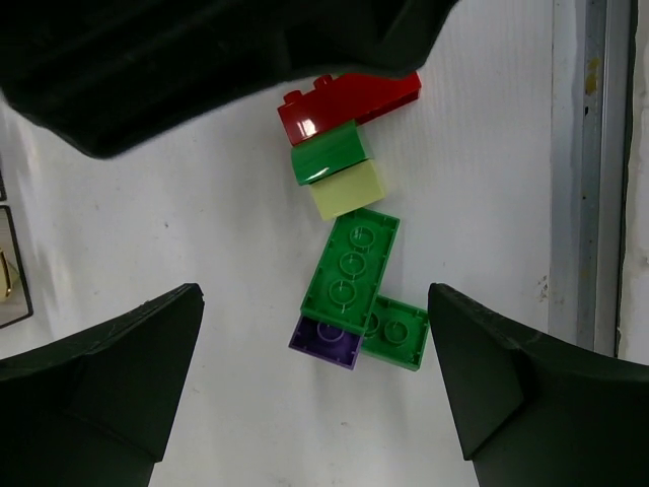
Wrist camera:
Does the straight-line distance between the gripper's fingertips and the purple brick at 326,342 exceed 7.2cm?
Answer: no
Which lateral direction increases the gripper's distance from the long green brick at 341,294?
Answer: left
